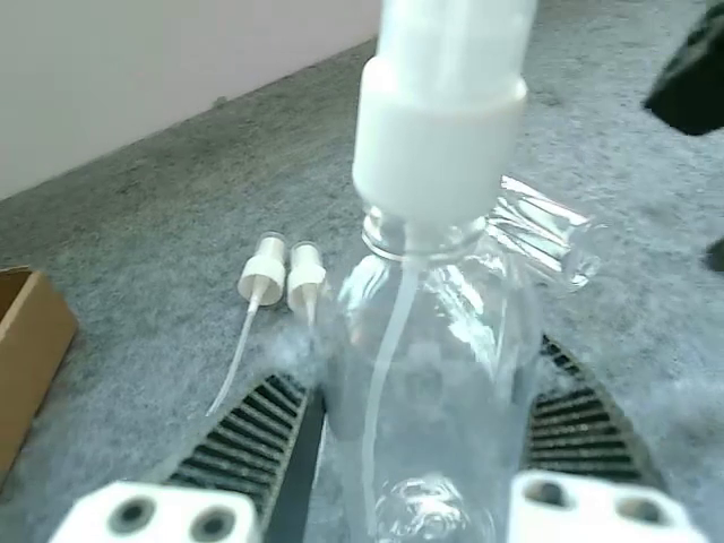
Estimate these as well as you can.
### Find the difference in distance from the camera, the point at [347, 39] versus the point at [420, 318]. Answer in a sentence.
Seen from the camera, the point at [347, 39] lies further off than the point at [420, 318] by about 16.8 inches.

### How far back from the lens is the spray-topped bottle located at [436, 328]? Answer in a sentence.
The spray-topped bottle located at [436, 328] has a depth from the camera of 3.4 inches.

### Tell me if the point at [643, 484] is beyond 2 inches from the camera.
Yes.

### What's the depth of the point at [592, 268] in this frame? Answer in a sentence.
From the viewpoint of this photo, the point at [592, 268] is 10.3 inches away.

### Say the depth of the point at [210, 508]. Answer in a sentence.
The point at [210, 508] lies at roughly 2.8 inches from the camera.

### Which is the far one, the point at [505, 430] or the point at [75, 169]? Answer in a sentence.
Checking the point at [505, 430] against the point at [75, 169], the farther from the camera turns out to be the point at [75, 169].

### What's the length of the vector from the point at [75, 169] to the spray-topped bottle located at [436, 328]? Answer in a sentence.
The segment joining the point at [75, 169] and the spray-topped bottle located at [436, 328] has a length of 16.3 inches.

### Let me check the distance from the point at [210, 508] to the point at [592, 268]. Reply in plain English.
Straight-line distance, the point at [210, 508] to the point at [592, 268]: 9.3 inches.

